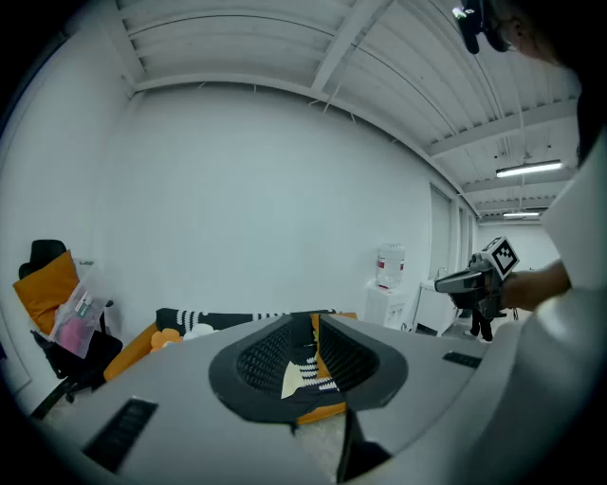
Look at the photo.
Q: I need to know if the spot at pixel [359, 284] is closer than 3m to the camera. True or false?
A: true
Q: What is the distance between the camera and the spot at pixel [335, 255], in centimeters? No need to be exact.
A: 129cm or so.
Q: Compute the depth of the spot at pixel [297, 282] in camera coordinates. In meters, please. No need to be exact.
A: 1.18m or so.
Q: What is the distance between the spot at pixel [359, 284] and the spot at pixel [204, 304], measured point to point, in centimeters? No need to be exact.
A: It's about 143cm.
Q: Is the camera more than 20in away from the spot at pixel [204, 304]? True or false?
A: true
